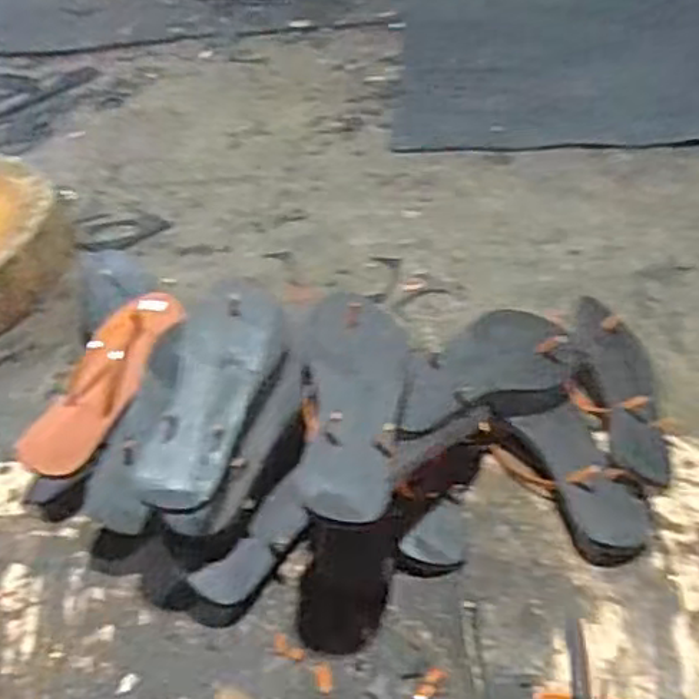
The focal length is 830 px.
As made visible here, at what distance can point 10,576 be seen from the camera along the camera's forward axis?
74.0cm

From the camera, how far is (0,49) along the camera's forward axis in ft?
5.03

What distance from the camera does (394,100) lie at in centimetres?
130.0

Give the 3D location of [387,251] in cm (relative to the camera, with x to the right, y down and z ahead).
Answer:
(4.9, -12.6, 105.7)

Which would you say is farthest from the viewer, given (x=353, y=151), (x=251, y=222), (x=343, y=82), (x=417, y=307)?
(x=343, y=82)

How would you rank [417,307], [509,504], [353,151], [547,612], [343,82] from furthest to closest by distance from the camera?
[343,82], [353,151], [417,307], [509,504], [547,612]

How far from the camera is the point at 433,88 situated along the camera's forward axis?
130.9cm

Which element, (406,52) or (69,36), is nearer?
(406,52)

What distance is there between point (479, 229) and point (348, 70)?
0.50 meters

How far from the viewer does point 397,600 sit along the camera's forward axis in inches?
27.58

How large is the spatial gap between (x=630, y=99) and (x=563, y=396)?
642 mm

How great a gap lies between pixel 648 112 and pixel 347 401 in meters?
0.84

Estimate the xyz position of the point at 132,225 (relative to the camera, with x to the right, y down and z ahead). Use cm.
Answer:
(-30.1, -17.2, 114.1)

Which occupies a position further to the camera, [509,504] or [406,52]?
[406,52]

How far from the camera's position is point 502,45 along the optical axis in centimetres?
135.4

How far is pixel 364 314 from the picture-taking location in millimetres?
749

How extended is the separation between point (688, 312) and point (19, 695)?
30.54 inches

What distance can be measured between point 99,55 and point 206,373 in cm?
104.2

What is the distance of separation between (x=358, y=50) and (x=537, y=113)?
1.246 feet

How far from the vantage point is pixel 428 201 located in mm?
1112

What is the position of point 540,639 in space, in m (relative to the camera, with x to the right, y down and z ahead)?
(0.153, 0.232, 0.664)

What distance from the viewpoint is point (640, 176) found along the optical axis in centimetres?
111.5

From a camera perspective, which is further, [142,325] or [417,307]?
[417,307]
